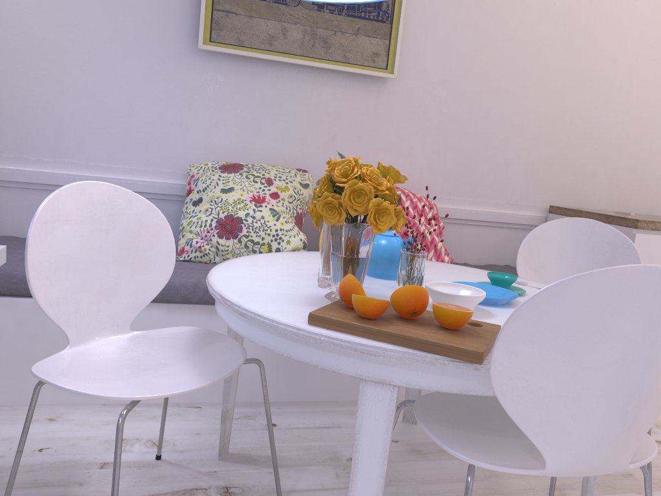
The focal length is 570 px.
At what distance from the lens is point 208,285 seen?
55.7 inches

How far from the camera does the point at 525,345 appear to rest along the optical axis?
0.97m

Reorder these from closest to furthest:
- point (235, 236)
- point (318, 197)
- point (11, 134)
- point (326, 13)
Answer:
point (318, 197)
point (235, 236)
point (11, 134)
point (326, 13)

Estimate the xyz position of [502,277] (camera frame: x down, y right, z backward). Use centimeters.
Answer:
(9, 50, -166)

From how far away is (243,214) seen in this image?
239 centimetres

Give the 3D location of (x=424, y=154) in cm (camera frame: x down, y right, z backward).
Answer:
(-50, 50, -304)

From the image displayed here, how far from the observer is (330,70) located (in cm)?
283

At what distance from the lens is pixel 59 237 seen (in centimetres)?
135

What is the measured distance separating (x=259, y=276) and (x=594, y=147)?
100 inches

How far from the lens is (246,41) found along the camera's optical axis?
265 cm

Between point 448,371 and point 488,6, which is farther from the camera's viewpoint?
point 488,6

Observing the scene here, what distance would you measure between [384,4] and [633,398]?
7.59 feet

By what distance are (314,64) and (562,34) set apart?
1.43 metres

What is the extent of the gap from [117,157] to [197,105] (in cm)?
44

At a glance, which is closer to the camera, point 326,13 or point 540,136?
point 326,13

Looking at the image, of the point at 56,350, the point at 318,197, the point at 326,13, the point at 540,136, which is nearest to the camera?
the point at 318,197

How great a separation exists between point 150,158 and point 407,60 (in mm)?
1372

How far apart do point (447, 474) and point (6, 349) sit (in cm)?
154

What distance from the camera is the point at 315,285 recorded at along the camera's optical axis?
1505 mm

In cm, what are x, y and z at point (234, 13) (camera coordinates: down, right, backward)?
(-107, -44, -261)

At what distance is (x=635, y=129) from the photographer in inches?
132

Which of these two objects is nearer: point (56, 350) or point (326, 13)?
point (56, 350)

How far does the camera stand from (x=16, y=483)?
156 centimetres
